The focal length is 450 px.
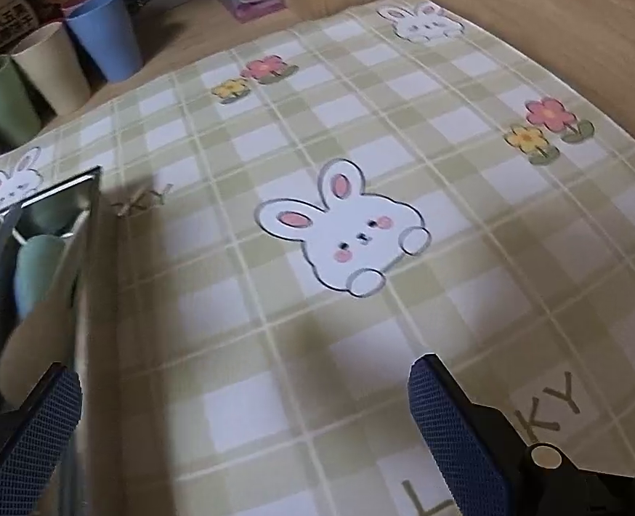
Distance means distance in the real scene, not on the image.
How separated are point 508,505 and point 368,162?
24.3 centimetres

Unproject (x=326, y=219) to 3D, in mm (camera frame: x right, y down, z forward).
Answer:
(5, -22, 263)

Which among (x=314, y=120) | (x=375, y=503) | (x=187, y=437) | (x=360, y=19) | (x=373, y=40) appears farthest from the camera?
(x=360, y=19)

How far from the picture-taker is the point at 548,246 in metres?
0.23

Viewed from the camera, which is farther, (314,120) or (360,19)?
(360,19)

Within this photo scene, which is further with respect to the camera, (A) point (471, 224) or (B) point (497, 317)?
(A) point (471, 224)

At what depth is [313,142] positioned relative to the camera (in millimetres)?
307

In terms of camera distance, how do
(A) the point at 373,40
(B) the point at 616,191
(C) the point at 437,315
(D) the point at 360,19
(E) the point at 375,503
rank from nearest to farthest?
(E) the point at 375,503 → (C) the point at 437,315 → (B) the point at 616,191 → (A) the point at 373,40 → (D) the point at 360,19

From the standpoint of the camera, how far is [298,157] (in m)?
0.30

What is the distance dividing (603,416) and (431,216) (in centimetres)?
14.4

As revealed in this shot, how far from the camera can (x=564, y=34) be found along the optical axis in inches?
11.34

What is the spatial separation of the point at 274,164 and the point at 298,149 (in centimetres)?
2.0

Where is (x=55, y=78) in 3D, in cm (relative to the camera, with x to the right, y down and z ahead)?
(-29.5, -21.1, 42.4)

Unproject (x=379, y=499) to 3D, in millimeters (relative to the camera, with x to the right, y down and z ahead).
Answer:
(29, 99, 167)

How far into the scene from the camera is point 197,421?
19.9 centimetres

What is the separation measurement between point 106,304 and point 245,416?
3.97 inches

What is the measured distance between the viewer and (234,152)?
1.041ft

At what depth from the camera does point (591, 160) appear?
258mm

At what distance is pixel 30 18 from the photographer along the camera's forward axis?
0.47 m

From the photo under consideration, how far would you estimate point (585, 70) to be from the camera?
0.936 ft

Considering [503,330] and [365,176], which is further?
[365,176]

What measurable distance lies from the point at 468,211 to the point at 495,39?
8.79 inches

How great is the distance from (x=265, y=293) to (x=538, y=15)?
1.036ft
